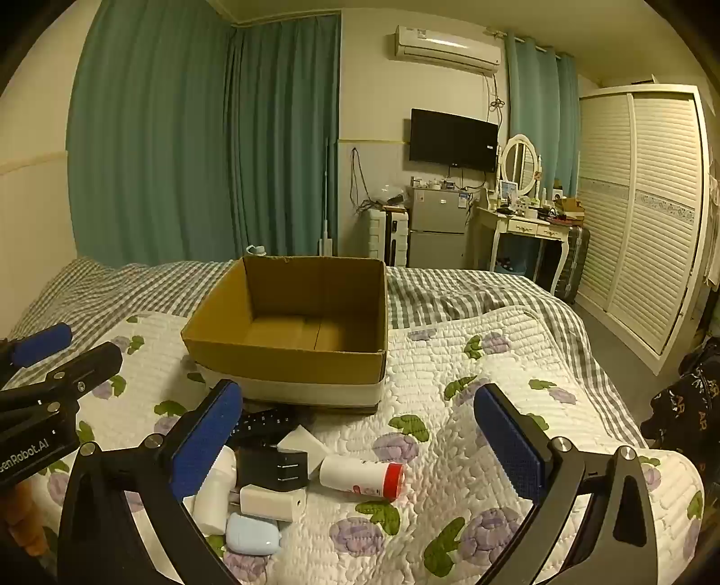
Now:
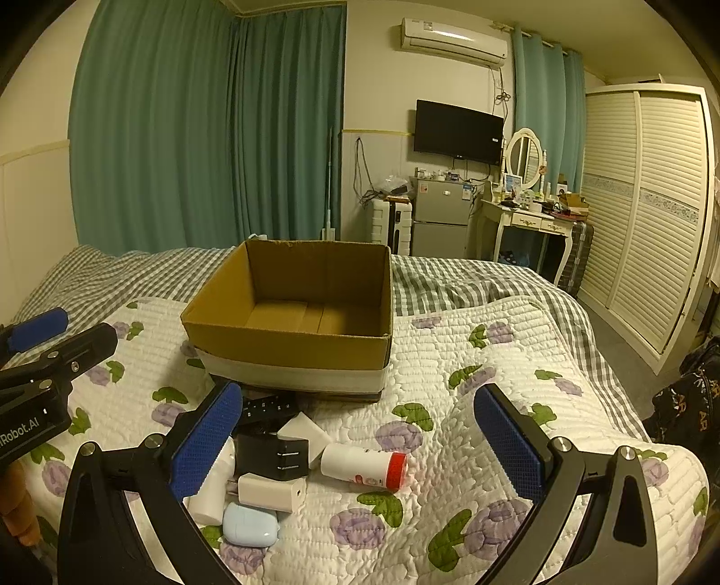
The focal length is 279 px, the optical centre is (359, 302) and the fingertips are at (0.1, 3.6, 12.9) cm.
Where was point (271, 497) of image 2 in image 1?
[272, 508]
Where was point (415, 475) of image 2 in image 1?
[412, 485]
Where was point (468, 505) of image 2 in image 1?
[462, 513]
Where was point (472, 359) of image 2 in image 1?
[467, 370]
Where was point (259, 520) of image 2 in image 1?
[261, 529]
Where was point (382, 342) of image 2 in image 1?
[377, 358]
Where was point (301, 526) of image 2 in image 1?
[302, 535]
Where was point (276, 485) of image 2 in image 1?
[277, 496]
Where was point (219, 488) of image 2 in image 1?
[222, 499]
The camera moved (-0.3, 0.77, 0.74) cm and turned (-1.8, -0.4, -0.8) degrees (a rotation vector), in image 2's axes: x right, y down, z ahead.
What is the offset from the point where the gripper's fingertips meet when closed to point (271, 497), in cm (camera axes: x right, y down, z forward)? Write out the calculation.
In image 1: (272, 508)
Lens distortion: too large to triangulate
Depth by eye ≈ 18.5 cm
Right of the camera ≈ -7.5 cm
Down from the camera ≈ 16.7 cm
From the fingertips = (right, down, depth) − fingertips = (-7.5, 16.7, 18.5) − (0.1, 3.6, 12.9) = (-7.6, 13.1, 5.6) cm
Between the fingers? no
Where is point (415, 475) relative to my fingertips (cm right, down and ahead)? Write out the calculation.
In image 1: (412, 485)
Lens distortion: too large to triangulate
Depth by eye ≈ 22.3 cm
Right of the camera ≈ 5.3 cm
Down from the camera ≈ 16.5 cm
From the fingertips = (right, down, depth) − fingertips = (5.3, 16.5, 22.3) − (0.1, 3.6, 12.9) = (5.2, 12.9, 9.4) cm
Between the fingers? no
